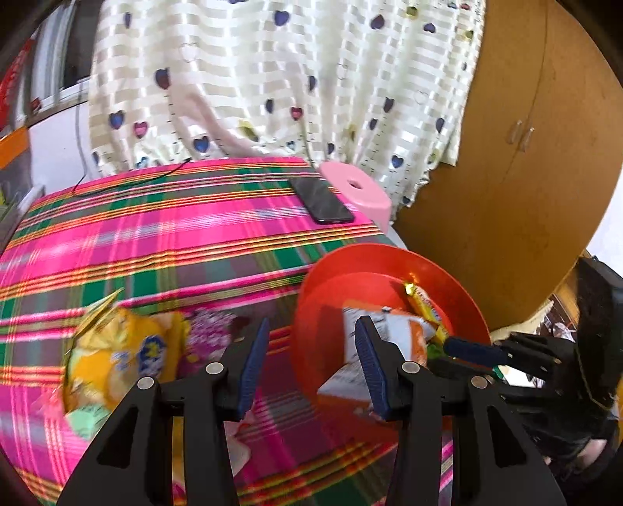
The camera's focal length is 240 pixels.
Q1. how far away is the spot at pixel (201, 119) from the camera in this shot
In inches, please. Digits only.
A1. 18.3

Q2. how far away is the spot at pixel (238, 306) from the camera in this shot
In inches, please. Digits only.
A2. 9.5

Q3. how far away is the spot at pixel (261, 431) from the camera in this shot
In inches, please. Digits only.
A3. 6.1

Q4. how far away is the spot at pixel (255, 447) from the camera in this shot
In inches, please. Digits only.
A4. 5.6

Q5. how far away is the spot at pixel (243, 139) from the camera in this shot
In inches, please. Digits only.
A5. 21.1

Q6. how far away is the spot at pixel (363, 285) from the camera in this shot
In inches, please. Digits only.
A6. 11.3

